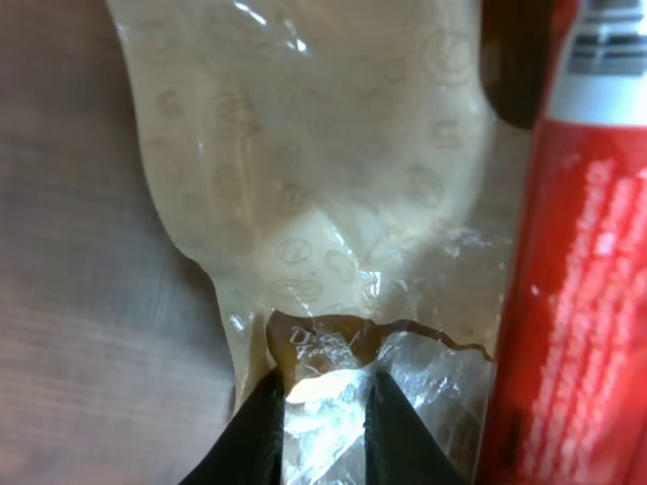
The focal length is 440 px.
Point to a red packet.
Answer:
(640, 243)

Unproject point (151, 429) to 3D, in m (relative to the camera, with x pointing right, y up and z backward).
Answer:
(-0.040, -0.043, -0.100)

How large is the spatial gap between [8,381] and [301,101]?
85 mm

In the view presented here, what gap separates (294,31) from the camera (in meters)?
0.061

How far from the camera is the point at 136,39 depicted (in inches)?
2.45

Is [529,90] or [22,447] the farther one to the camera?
[22,447]

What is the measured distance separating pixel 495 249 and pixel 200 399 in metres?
0.069

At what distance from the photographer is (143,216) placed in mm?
75

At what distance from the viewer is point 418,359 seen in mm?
87

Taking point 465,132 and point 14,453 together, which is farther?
point 14,453

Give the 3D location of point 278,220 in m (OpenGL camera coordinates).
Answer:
(-0.008, 0.004, -0.073)

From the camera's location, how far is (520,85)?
0.065 m

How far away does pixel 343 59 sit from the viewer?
63 millimetres

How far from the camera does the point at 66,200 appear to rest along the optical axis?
73 millimetres

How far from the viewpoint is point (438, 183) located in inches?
2.79

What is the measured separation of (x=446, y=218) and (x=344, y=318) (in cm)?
2.6
